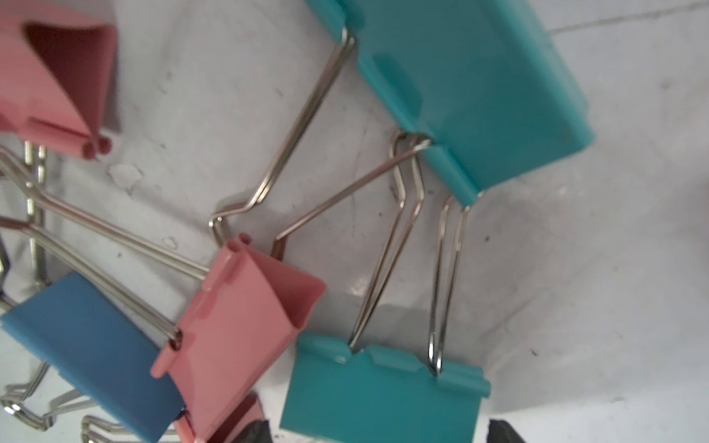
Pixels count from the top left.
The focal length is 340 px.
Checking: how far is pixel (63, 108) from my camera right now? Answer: 7.1 cm
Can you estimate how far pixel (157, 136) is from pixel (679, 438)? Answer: 15.0 cm
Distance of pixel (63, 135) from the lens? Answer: 7.5 cm
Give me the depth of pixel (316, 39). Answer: 6.6 cm
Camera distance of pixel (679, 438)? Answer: 8.2 cm
